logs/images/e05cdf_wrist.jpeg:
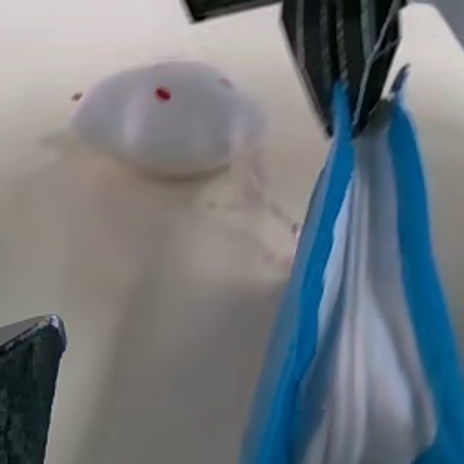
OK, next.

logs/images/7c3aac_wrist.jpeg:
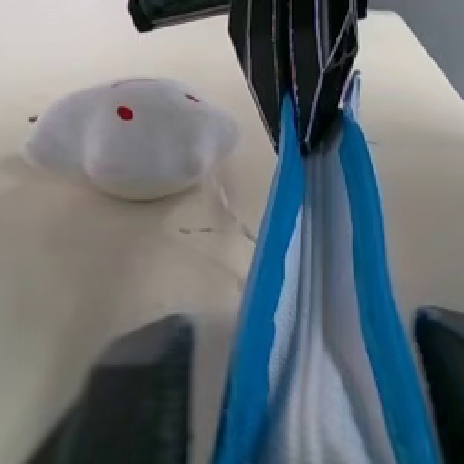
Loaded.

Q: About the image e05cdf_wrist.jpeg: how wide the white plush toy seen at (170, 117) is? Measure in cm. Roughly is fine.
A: 7
